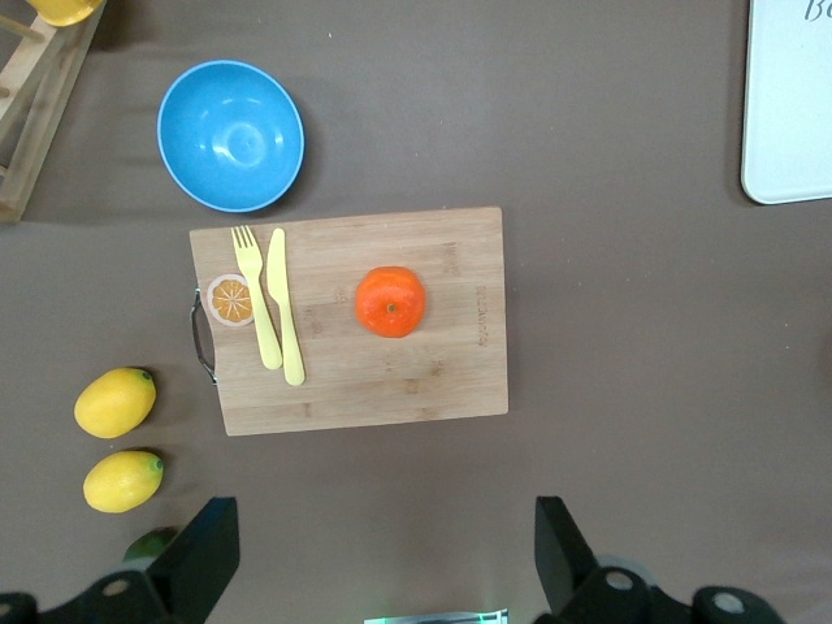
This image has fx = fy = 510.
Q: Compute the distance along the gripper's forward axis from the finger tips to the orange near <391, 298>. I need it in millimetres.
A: Around 334 mm forward.
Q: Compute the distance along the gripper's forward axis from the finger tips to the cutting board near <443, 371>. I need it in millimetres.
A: Around 410 mm forward.
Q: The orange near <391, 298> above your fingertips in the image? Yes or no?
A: Yes.
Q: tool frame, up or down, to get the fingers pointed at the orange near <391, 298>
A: Move up.
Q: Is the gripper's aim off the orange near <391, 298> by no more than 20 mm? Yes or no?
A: No
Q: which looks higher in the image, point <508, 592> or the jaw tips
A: In the image, the jaw tips appear higher than point <508, 592>.
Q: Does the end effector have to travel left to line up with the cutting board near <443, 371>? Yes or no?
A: No
